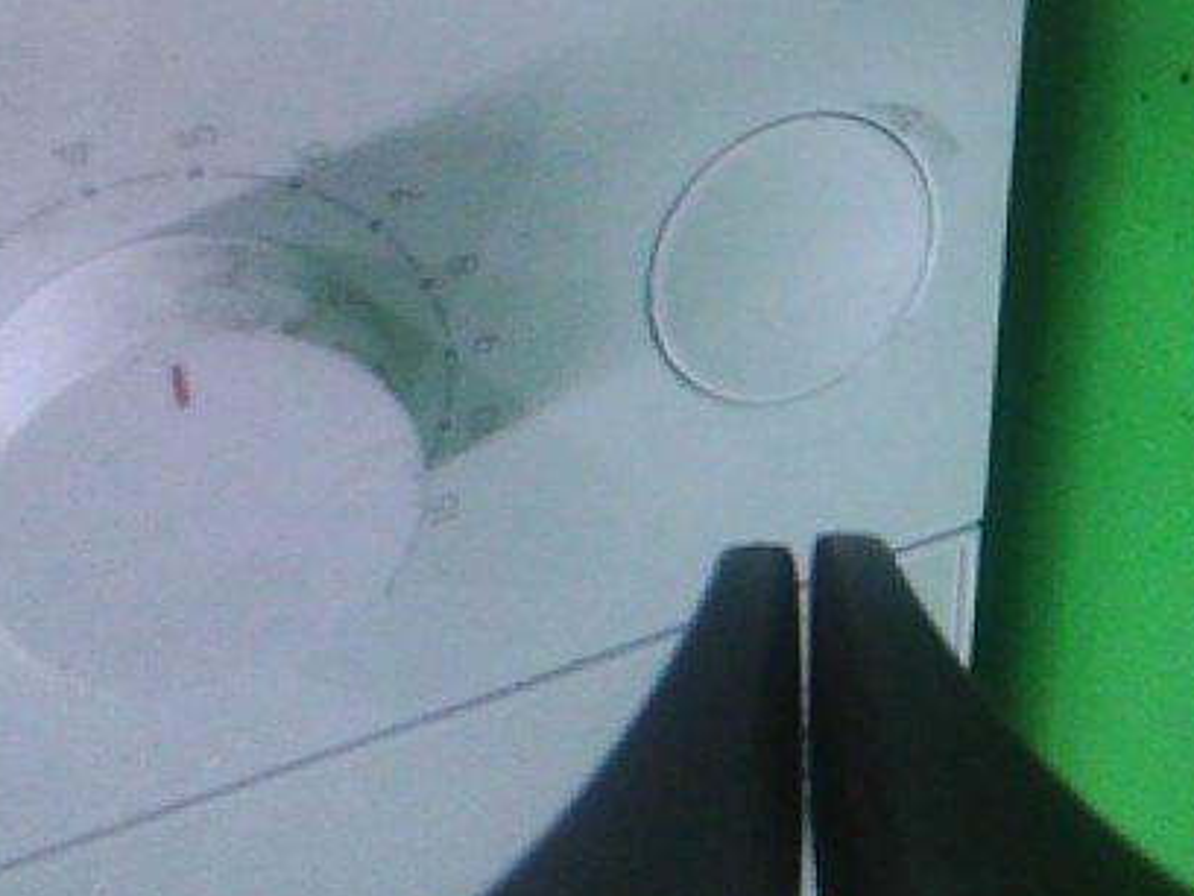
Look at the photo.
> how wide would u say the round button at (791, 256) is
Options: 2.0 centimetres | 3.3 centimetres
3.3 centimetres
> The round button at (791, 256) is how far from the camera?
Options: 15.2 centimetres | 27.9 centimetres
15.2 centimetres
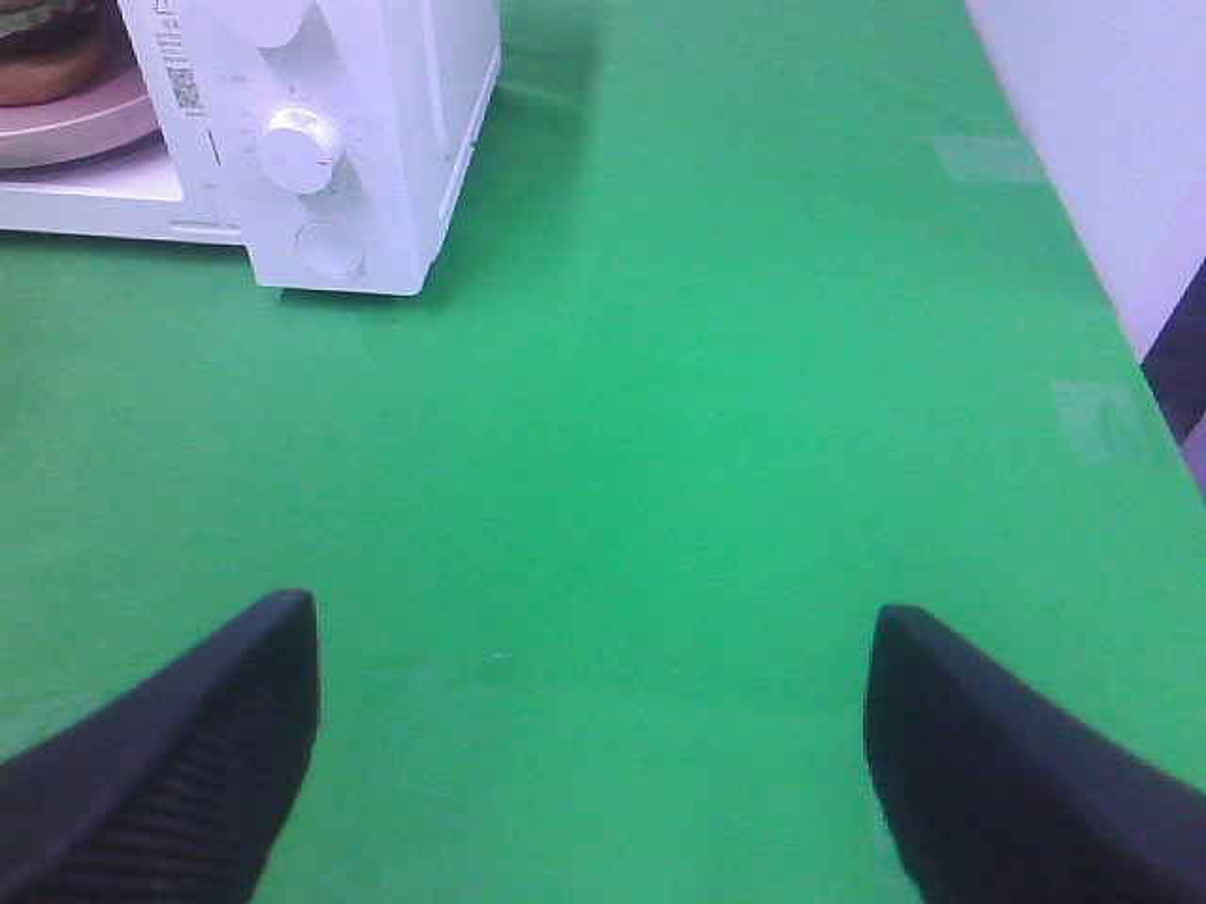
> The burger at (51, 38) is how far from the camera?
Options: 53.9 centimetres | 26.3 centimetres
53.9 centimetres
